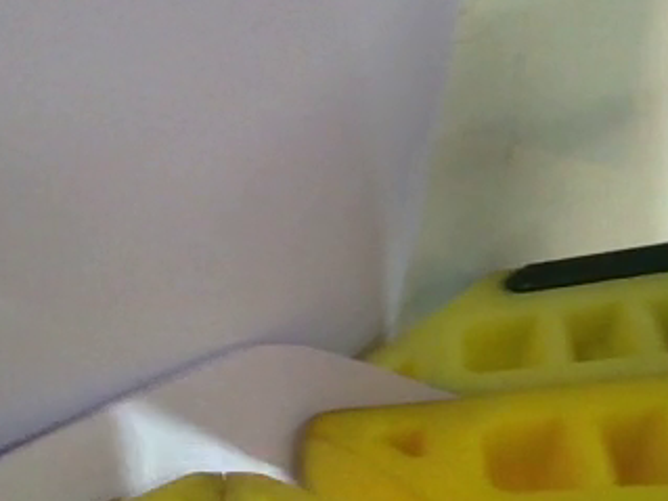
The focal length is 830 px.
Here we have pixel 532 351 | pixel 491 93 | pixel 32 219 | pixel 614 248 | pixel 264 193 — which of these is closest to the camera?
pixel 32 219

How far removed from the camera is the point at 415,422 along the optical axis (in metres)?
0.106

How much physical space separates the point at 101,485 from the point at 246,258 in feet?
0.098

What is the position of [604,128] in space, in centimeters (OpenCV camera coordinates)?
(6.0, -2.8, 19.6)

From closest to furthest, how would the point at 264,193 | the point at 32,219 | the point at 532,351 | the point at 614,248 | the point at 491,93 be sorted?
the point at 32,219
the point at 264,193
the point at 532,351
the point at 491,93
the point at 614,248

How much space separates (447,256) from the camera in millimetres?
144

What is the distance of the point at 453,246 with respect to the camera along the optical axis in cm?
14.5

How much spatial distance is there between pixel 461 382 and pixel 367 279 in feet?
0.066

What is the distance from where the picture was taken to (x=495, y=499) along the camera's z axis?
0.096m

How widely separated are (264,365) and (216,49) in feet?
0.134

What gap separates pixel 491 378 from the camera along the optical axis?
11.2cm

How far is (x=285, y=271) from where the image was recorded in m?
0.105

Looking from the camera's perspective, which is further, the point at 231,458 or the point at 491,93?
the point at 491,93

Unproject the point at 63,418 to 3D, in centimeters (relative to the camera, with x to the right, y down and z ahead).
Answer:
(-2.7, 1.7, 8.0)

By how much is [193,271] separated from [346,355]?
1.59 inches

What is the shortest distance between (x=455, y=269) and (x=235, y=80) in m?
0.072

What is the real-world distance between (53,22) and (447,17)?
0.070 meters

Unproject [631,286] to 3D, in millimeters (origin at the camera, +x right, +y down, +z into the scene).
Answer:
(40, 5, 121)

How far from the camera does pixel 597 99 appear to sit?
0.186 meters

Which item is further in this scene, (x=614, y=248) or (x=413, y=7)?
(x=614, y=248)

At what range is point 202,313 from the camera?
93 millimetres

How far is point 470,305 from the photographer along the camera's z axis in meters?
0.128
